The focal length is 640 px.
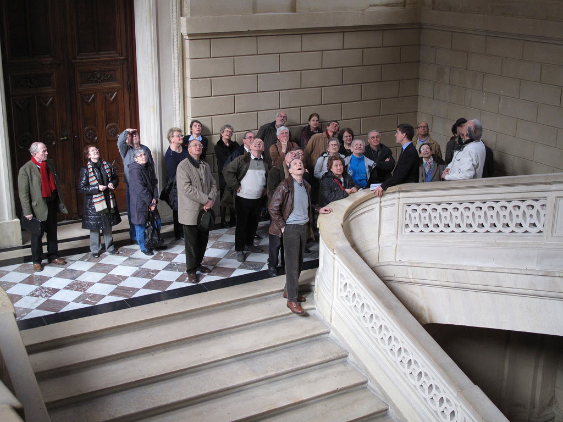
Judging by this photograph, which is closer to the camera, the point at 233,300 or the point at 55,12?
the point at 233,300

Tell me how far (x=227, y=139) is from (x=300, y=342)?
3673mm

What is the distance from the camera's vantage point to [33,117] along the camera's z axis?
9.09 m

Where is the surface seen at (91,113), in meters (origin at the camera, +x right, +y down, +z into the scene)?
(-2.83, -1.45, 9.58)

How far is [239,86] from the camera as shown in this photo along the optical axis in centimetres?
991

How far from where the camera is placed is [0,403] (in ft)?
11.1

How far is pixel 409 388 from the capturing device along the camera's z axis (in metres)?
5.88

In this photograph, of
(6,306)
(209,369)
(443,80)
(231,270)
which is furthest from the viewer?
(443,80)

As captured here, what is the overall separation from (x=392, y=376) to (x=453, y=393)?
2.80 feet

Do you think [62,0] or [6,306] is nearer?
[6,306]

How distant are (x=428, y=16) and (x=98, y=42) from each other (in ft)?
18.2

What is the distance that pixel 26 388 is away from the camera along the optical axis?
4840mm

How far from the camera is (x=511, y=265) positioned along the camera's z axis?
23.9ft

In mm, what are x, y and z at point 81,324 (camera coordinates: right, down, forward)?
(-2068, 1175, 6660)

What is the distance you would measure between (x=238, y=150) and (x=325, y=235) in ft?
9.10

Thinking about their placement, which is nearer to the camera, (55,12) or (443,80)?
(55,12)

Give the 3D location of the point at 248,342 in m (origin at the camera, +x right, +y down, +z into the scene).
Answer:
(-0.35, 1.38, 6.79)

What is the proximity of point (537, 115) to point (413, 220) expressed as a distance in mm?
3080

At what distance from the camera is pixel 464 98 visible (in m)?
10.6

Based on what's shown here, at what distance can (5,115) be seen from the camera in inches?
330

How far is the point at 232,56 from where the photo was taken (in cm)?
976

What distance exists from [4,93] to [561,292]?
730 cm

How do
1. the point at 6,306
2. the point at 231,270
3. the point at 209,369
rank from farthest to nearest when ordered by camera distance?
1. the point at 231,270
2. the point at 209,369
3. the point at 6,306
